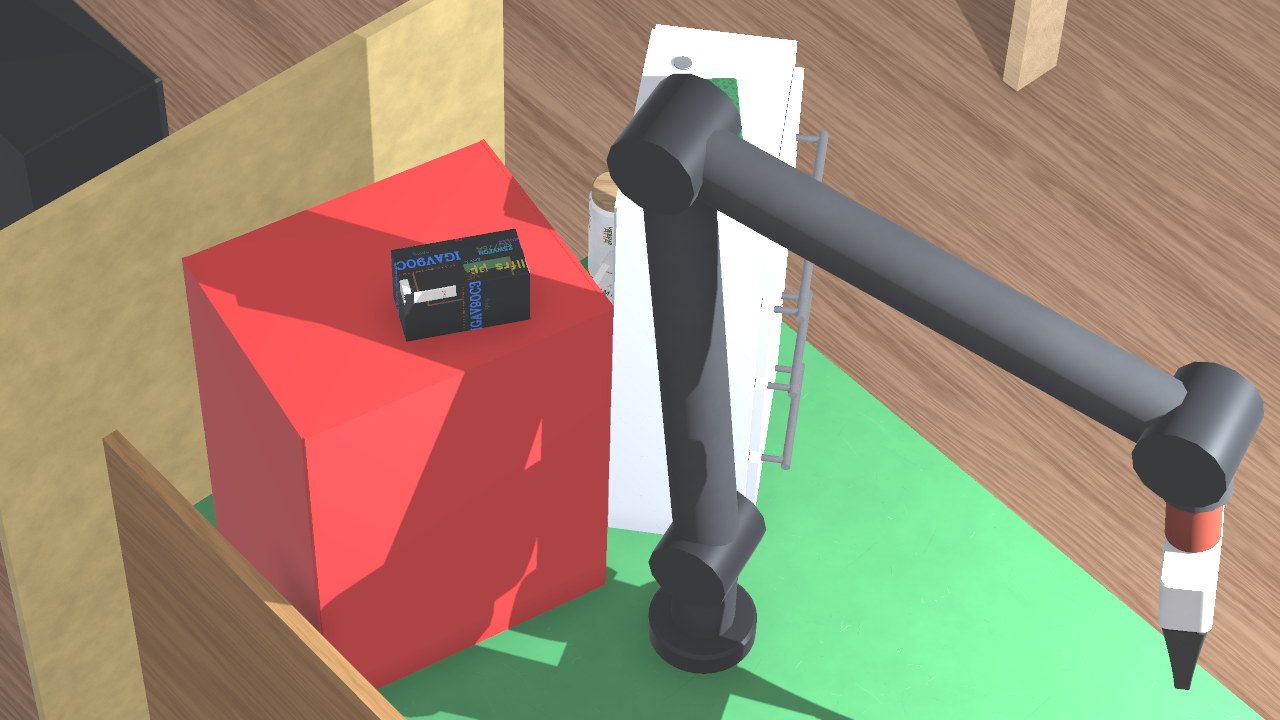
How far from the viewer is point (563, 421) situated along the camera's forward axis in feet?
10.704

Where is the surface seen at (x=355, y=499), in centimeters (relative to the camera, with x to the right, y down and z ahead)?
(-29.5, 14.5, 316.0)

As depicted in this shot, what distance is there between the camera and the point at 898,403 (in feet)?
16.279

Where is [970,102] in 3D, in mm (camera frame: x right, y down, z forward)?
(589, -459, 5425)

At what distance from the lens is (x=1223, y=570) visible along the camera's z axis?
4.755 metres

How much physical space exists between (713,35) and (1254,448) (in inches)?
73.70

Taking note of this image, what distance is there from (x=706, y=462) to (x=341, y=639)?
454mm

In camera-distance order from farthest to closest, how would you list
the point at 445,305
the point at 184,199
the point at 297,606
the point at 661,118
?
1. the point at 184,199
2. the point at 297,606
3. the point at 445,305
4. the point at 661,118

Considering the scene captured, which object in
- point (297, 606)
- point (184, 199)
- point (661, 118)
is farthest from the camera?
point (184, 199)

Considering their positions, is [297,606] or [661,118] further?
[297,606]

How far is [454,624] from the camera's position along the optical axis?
11.226ft

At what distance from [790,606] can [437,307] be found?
0.656m

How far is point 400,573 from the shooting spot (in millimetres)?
3296

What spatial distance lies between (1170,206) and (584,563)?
82.76 inches

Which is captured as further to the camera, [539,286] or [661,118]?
[539,286]

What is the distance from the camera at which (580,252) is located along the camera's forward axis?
5.163 metres

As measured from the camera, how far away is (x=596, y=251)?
12.453ft

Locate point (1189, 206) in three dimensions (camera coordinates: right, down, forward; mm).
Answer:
(951, -266, 5270)

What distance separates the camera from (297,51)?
17.938 feet

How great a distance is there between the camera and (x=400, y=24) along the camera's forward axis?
12.616ft

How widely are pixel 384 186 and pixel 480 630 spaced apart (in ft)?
1.753

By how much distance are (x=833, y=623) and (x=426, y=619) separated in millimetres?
475
